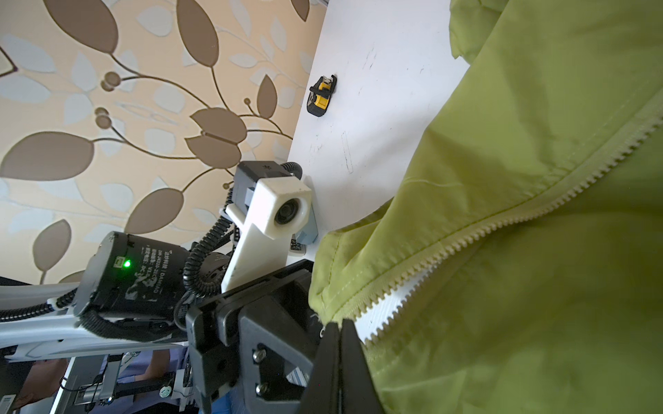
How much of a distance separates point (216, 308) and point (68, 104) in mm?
646

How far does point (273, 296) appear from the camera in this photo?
0.518 ft

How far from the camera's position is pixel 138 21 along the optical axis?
511 millimetres

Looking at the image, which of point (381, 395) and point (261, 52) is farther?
point (261, 52)

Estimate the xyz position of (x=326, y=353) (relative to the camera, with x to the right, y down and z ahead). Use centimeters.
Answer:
(-0.4, 4.5, 7.3)

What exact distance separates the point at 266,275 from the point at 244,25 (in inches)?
26.73

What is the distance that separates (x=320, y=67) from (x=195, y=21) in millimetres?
314

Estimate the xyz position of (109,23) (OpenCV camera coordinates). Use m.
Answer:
(-0.487, -0.352, 0.491)

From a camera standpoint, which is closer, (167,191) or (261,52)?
(167,191)

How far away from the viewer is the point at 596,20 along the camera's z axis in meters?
0.137

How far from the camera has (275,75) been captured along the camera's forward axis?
66.9 cm

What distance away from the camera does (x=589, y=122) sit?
0.135 metres

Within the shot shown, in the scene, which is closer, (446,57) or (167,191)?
(446,57)

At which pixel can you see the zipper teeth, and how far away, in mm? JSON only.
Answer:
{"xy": [502, 222], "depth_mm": 136}

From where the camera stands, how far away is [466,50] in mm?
191

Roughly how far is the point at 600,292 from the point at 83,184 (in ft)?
2.687

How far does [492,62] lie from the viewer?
16.8 cm

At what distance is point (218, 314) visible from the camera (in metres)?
0.140
